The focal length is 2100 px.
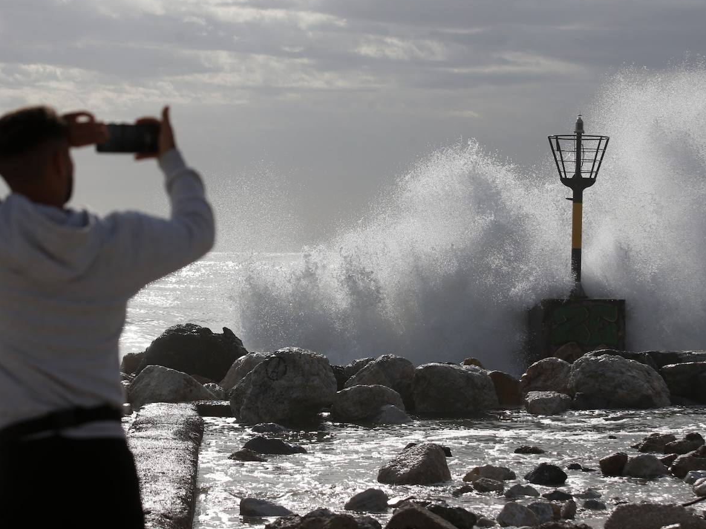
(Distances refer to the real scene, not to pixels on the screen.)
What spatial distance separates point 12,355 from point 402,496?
7.61m

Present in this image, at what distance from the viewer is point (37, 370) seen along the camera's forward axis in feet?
13.4

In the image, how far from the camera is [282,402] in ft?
59.2

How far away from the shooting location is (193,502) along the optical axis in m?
10.4

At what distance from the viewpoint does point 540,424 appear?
1795cm

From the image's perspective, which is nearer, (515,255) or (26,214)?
(26,214)

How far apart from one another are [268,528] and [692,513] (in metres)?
1.98

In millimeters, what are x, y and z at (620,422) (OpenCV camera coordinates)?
(2310, 1370, 18156)

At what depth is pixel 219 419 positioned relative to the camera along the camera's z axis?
1838cm

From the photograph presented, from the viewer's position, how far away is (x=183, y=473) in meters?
11.1

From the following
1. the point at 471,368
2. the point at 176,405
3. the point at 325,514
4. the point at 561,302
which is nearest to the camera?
the point at 325,514

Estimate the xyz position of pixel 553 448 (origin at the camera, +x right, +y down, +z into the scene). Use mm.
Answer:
(1455, 1340, 15259)

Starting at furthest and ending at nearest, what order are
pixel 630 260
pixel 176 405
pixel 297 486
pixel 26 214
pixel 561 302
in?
pixel 630 260, pixel 561 302, pixel 176 405, pixel 297 486, pixel 26 214

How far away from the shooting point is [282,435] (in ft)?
54.6

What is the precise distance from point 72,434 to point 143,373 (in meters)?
16.4

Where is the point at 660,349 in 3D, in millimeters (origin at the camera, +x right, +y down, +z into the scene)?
(5014, 1389, 34224)

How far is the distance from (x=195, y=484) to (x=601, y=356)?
10.3 meters

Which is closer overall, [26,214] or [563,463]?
[26,214]

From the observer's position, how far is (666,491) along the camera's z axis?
11965 mm

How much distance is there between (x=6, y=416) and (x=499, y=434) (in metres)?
12.8

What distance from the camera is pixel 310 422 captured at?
1806 centimetres

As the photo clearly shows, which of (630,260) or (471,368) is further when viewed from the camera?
(630,260)

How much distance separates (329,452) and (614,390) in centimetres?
600
